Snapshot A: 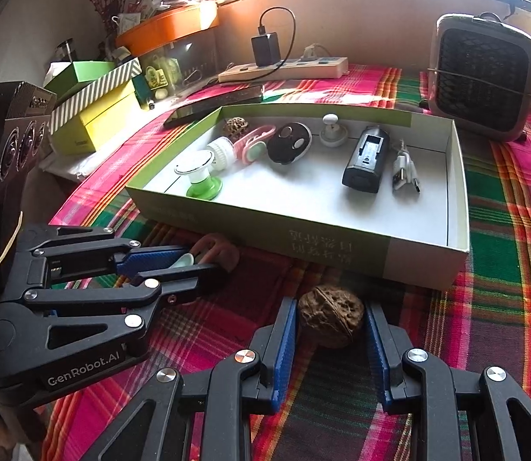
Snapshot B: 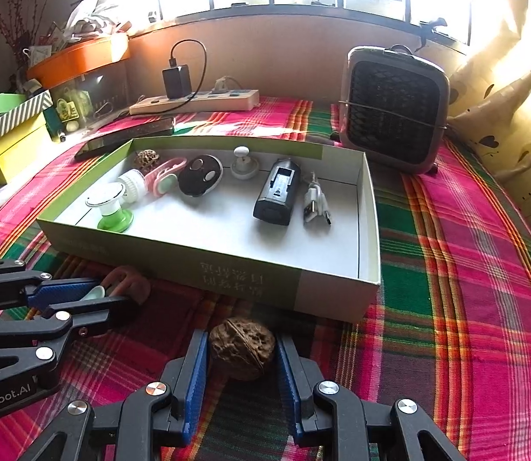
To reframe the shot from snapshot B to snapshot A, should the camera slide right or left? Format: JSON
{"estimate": "left"}
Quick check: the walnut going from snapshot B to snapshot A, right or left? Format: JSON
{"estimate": "right"}
